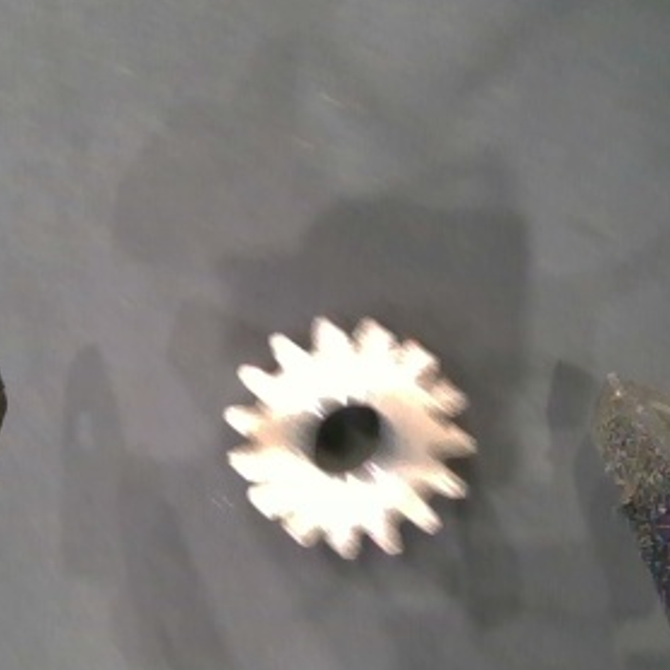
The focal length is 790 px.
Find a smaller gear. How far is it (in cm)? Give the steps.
Pixel: (360, 480)
Edge pixels: (280, 521), (420, 346)
Size in pixels = sqrt((420 - 280)**2 + (521 - 346)**2) = 224 px
Physical size ~ 4.5 cm
Depth = focal length * physical size / size in pixels = 790 * 4.5 / 224 = 15.9 cm
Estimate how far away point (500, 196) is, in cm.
15.4
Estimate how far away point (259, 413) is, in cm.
16.1
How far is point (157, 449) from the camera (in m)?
0.175
